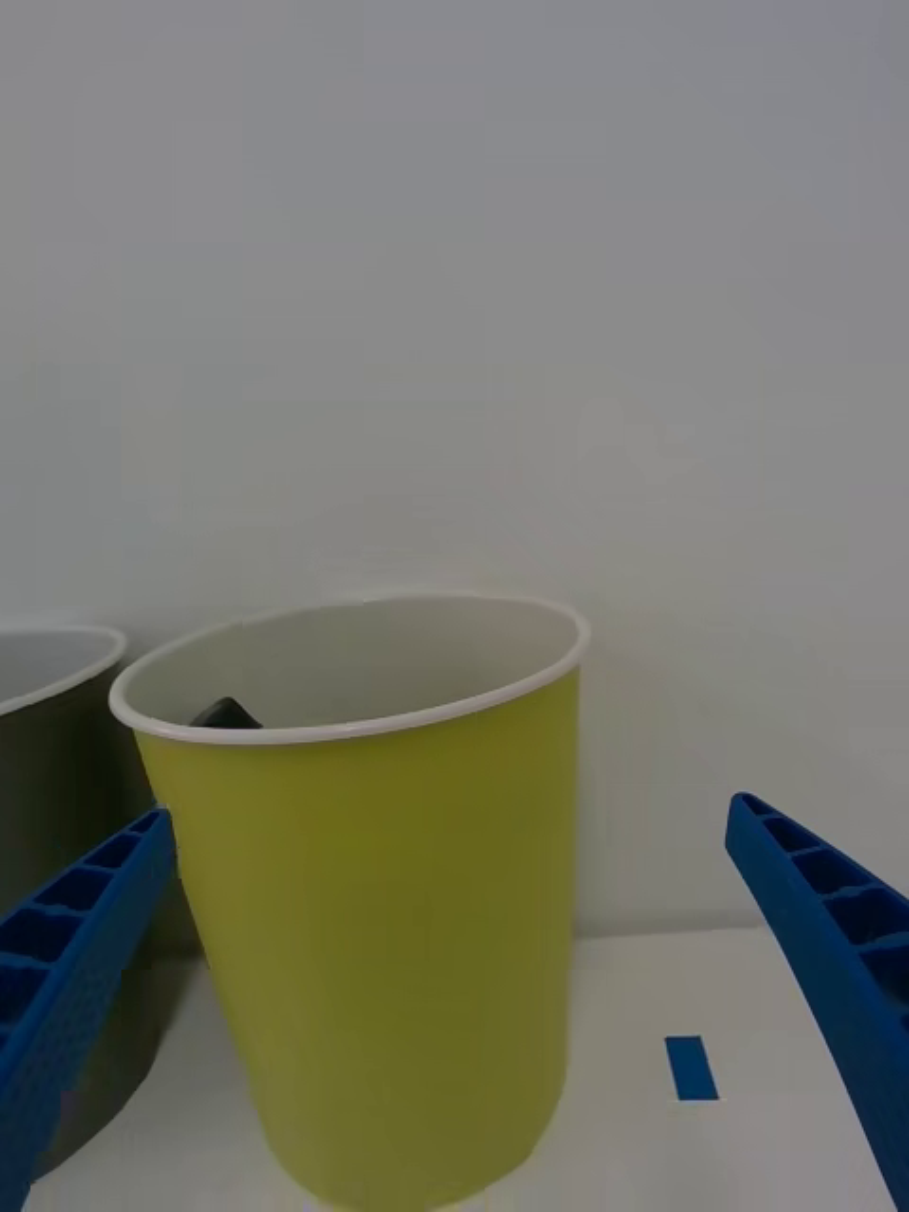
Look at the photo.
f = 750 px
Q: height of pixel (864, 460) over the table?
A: roughly 11.2 inches
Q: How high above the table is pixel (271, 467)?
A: roughly 12.3 inches
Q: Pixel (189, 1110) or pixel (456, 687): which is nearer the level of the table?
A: pixel (189, 1110)
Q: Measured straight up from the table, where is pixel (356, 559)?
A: roughly 10.1 inches
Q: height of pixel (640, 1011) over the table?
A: roughly 0.0 inches
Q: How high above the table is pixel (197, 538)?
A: roughly 10.9 inches
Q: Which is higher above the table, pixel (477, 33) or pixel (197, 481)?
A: pixel (477, 33)
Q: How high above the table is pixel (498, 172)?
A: roughly 17.5 inches
